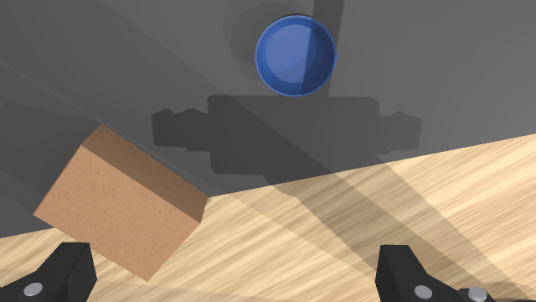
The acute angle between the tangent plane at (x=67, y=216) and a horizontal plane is 0 deg.
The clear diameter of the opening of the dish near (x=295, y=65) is 4.9 cm.
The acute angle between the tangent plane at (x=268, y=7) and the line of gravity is 90 deg.
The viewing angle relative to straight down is 25 deg.
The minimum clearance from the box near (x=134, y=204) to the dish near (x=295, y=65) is 9.7 cm.
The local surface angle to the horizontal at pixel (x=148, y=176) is 90 deg.
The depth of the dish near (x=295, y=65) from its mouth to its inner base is 0.9 cm.
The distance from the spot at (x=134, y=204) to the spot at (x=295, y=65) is 14.0 cm.
